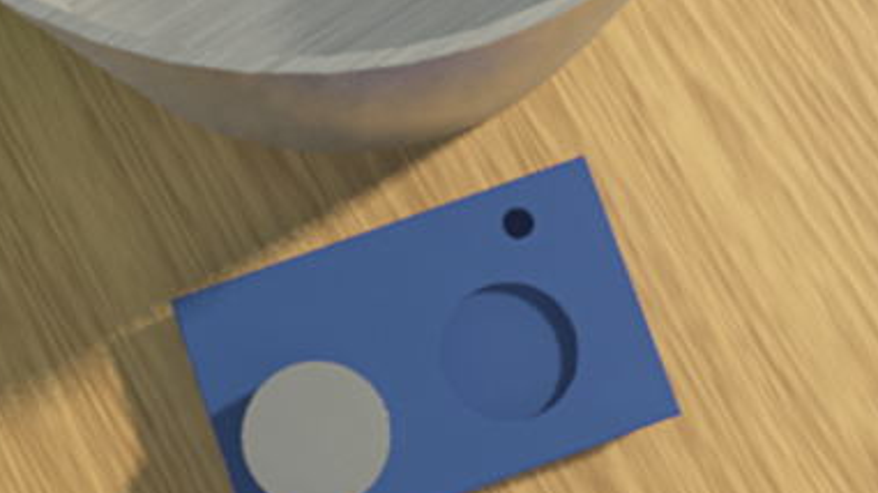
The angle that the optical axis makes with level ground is 84 degrees.
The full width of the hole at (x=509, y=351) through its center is 3 cm.
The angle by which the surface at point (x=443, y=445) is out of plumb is 90 degrees.
